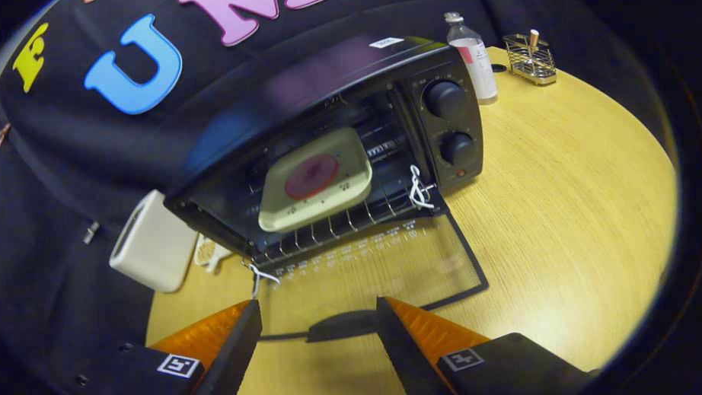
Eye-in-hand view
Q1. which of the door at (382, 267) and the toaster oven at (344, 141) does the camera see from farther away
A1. I think the toaster oven.

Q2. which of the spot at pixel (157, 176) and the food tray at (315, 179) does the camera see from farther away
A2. I think the spot at pixel (157, 176).

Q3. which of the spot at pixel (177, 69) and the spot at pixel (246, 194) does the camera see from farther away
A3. I think the spot at pixel (177, 69).

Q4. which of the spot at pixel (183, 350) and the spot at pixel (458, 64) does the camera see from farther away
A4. I think the spot at pixel (458, 64).

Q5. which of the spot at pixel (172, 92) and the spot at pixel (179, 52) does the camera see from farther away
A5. I think the spot at pixel (172, 92).

